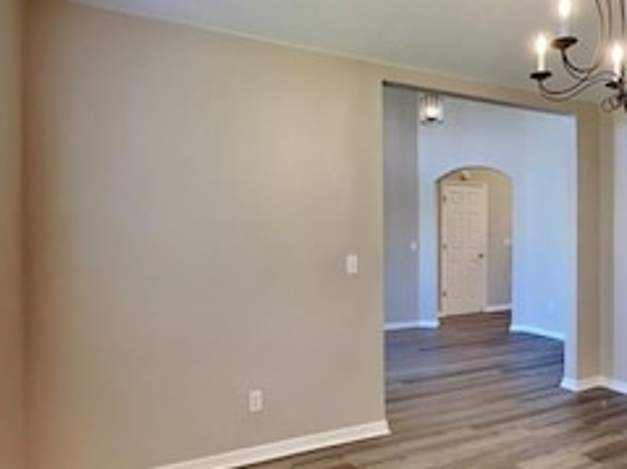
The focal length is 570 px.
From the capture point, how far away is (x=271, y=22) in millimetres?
3143

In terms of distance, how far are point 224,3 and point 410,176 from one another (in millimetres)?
4991

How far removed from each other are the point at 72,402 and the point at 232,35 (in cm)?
208

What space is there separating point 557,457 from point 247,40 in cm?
297

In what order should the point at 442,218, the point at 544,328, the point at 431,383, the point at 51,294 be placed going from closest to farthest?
the point at 51,294 → the point at 431,383 → the point at 544,328 → the point at 442,218

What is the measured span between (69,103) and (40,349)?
1.20 meters

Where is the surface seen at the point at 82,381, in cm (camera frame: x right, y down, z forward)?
(-110, 73, 296)

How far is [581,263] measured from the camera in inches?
173

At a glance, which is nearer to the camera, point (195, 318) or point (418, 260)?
point (195, 318)

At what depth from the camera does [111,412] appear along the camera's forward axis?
9.92 feet

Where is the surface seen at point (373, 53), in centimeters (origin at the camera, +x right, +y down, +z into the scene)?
(41, -111, 349)

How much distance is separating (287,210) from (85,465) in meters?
1.67

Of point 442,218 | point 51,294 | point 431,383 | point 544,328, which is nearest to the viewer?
point 51,294

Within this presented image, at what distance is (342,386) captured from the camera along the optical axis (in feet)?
11.6

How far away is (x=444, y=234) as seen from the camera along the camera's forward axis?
8181 mm

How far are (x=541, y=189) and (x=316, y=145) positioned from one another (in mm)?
4291

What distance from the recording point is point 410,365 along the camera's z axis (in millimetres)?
5430

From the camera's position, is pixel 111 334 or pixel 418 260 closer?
pixel 111 334

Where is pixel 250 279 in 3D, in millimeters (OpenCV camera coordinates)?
(-320, 260, 3314)

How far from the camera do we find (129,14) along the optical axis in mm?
3042

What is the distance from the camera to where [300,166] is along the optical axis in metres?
3.41

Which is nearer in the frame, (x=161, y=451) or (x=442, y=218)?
(x=161, y=451)

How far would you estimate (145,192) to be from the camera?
308cm
